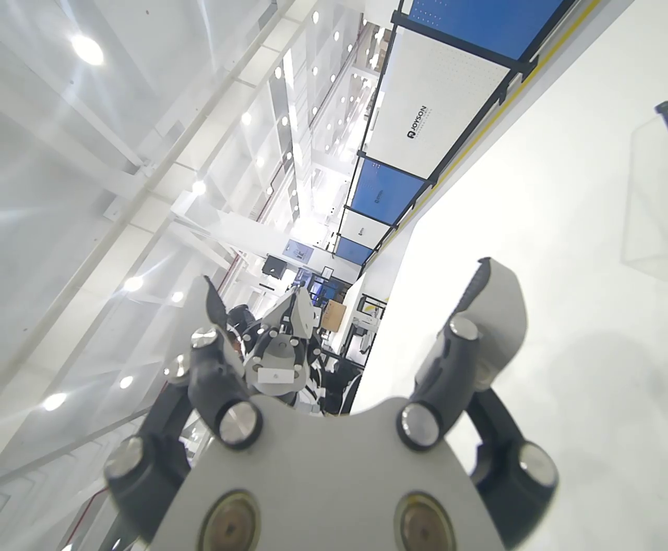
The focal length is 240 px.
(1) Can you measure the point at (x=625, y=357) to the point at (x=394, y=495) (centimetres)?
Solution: About 17.5 centimetres.
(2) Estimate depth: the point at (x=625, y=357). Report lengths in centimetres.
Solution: About 13.5 centimetres.
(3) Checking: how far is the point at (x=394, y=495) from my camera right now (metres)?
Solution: About 0.048 metres.
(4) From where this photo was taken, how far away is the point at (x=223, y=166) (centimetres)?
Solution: About 366.1 centimetres.
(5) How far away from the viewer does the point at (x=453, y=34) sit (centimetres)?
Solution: About 163.9 centimetres.
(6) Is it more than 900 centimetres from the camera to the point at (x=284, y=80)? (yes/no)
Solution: No.
